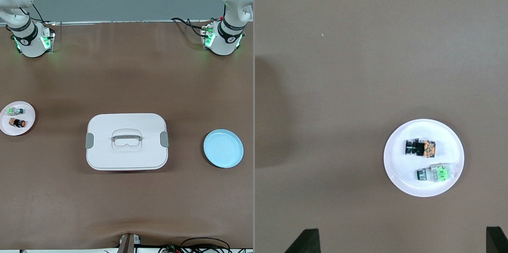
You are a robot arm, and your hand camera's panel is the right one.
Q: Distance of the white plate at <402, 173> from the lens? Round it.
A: 66 centimeters
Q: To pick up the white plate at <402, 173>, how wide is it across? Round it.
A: 19 centimeters
